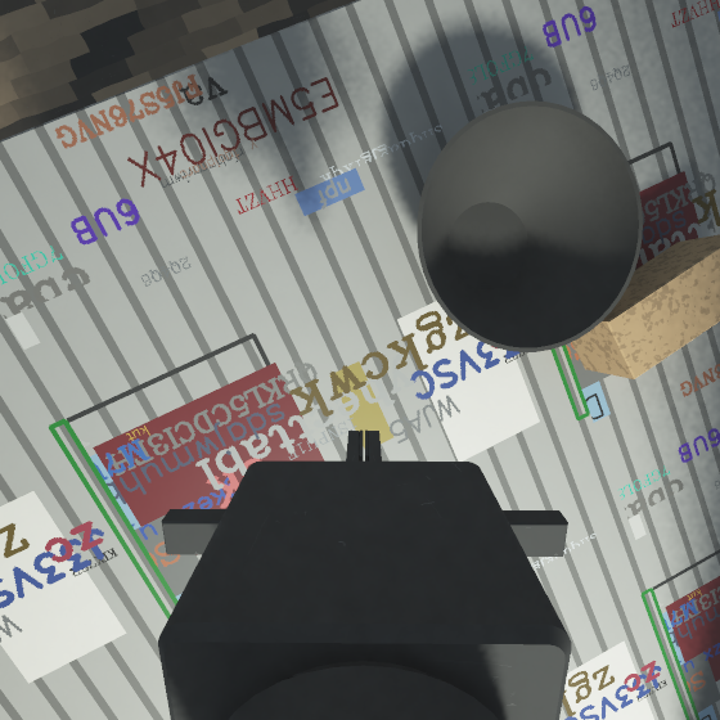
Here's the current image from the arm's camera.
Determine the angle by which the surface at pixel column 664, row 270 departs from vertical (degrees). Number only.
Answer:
0
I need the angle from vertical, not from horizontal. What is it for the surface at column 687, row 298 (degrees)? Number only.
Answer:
90
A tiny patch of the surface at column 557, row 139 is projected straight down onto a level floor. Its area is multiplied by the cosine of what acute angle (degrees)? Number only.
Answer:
62
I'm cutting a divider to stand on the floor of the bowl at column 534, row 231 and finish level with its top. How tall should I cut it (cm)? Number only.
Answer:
4.9
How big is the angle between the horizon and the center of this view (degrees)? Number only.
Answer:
79
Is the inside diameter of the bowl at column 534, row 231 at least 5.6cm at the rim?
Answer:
yes
